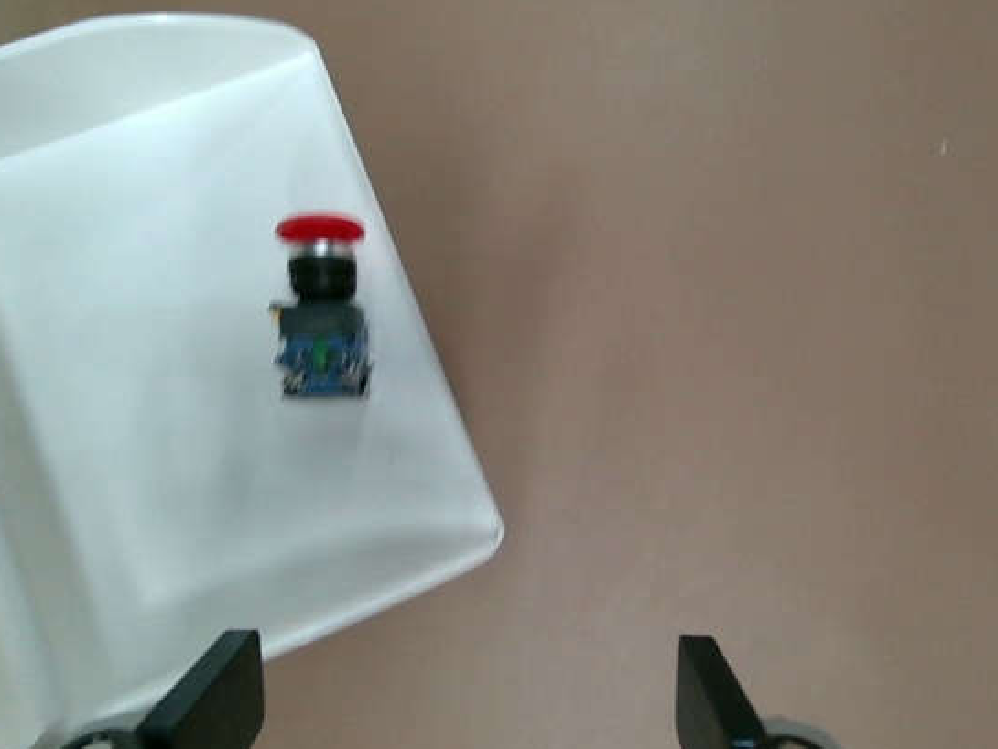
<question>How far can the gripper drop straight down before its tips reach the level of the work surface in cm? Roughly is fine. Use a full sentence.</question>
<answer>The tool tip's height over the work surface is 29 cm.</answer>
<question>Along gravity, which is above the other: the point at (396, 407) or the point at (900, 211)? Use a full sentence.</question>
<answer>Of the point at (396, 407) and the point at (900, 211), the point at (396, 407) is higher.</answer>
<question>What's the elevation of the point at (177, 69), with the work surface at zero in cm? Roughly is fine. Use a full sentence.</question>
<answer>Measured up from the work surface, the point at (177, 69) is at 15 cm.</answer>
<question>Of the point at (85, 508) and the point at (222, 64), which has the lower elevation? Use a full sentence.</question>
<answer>Of the point at (85, 508) and the point at (222, 64), the point at (85, 508) is lower.</answer>
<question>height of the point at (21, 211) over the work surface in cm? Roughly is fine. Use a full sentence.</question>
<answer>Measured up from the work surface, the point at (21, 211) is at 13 cm.</answer>
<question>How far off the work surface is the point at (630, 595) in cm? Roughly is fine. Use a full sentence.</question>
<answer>Relative to the work surface, the height of the point at (630, 595) is 0 cm.</answer>
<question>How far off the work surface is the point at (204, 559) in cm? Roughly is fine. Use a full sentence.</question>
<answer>Relative to the work surface, the height of the point at (204, 559) is 12 cm.</answer>
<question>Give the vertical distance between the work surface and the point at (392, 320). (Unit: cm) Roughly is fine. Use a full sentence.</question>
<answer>Measured up from the work surface, the point at (392, 320) is at 14 cm.</answer>
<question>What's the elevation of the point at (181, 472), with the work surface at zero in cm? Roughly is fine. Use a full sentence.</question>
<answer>Measured up from the work surface, the point at (181, 472) is at 13 cm.</answer>
